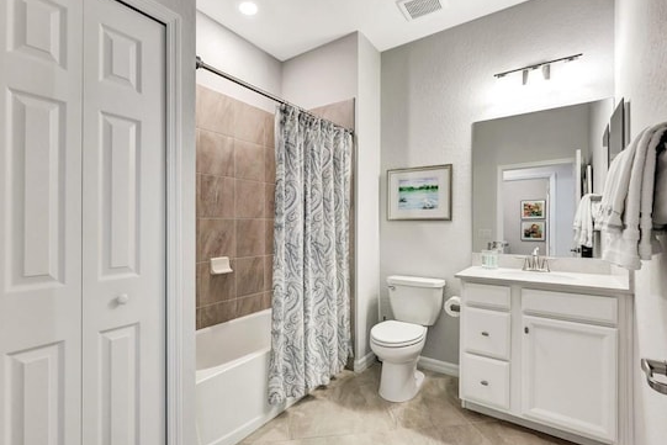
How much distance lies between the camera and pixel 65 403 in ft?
3.41

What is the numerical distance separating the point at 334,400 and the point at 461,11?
2807mm

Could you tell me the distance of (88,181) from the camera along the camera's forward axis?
1.10 metres

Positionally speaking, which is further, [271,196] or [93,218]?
[271,196]

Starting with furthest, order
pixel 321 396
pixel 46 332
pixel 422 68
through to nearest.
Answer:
1. pixel 422 68
2. pixel 321 396
3. pixel 46 332

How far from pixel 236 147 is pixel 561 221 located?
2.30 metres

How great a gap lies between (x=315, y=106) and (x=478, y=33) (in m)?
1.32

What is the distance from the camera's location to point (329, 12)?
8.09ft

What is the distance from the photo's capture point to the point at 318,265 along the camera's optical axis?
90.9 inches

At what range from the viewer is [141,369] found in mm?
1239

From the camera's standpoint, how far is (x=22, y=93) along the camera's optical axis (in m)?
0.96

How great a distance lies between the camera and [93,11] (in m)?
1.12

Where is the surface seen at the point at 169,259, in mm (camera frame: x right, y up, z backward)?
(-652, -147, -1316)

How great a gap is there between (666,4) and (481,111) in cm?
140

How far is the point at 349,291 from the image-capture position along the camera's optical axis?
8.74 feet

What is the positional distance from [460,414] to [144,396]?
177 cm

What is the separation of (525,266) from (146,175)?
7.46ft

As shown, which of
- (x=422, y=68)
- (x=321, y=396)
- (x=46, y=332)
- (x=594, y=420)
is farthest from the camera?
(x=422, y=68)

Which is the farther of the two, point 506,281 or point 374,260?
point 374,260

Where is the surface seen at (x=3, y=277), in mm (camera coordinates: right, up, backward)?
(-938, -158, -914)

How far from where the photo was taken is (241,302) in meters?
2.61

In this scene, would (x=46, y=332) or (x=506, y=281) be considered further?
(x=506, y=281)

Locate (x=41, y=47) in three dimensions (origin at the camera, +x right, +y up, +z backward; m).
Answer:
(-0.89, 0.53, -1.00)
